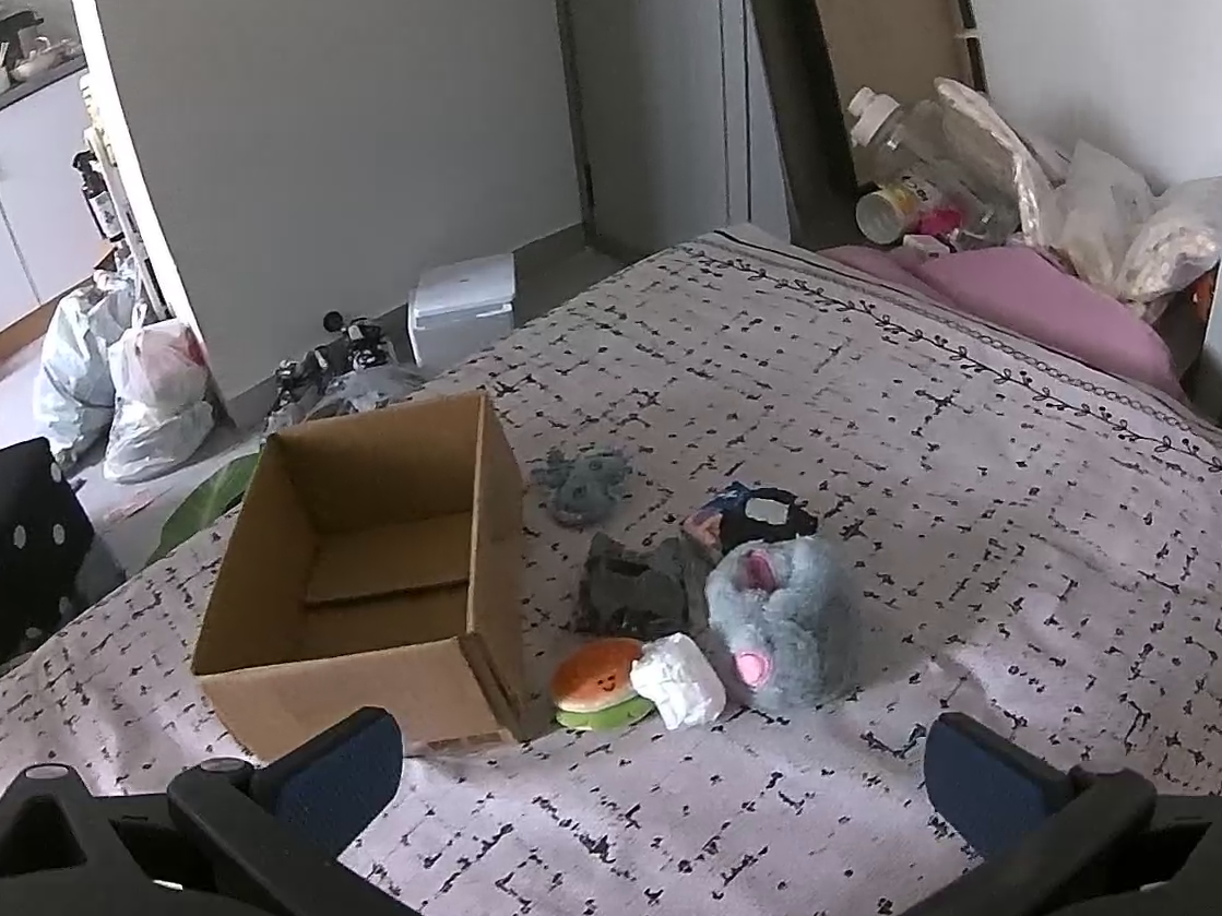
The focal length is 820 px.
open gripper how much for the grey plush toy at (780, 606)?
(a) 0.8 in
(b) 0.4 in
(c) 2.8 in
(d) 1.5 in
c
